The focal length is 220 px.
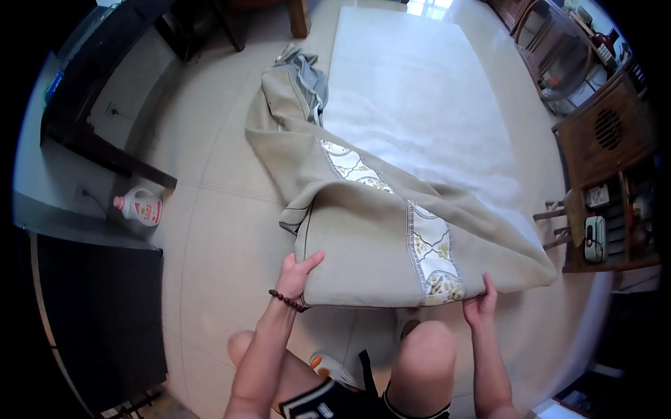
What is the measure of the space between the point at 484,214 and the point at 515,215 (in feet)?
1.12

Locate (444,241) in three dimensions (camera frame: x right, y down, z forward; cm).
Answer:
(24.3, 8.6, 45.6)

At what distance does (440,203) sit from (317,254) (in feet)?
1.16

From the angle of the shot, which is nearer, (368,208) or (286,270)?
(286,270)

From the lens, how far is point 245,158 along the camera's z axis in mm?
871

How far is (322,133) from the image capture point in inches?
28.80

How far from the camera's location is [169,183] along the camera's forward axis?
831mm

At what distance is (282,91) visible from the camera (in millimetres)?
858

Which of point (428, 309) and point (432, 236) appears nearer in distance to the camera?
point (432, 236)

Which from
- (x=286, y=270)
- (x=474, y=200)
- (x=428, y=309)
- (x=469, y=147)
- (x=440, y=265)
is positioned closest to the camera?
(x=286, y=270)

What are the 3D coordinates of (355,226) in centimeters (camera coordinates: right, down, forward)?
(3.4, 4.8, 48.2)

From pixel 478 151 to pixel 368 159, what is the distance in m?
0.55

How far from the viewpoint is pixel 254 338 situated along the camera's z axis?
0.31m

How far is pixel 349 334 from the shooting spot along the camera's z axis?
2.278 feet

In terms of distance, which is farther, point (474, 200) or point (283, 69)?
point (283, 69)

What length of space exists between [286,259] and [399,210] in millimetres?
264

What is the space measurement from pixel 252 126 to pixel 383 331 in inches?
39.27

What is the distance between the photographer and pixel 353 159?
656mm

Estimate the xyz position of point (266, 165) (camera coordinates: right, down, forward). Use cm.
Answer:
(-29.4, -15.6, 80.3)

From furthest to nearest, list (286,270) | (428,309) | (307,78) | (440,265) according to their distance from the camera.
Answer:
1. (307,78)
2. (428,309)
3. (440,265)
4. (286,270)

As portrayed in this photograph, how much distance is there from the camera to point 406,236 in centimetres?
46.8

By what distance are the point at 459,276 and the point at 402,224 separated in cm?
18.0

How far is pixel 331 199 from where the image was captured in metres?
0.49
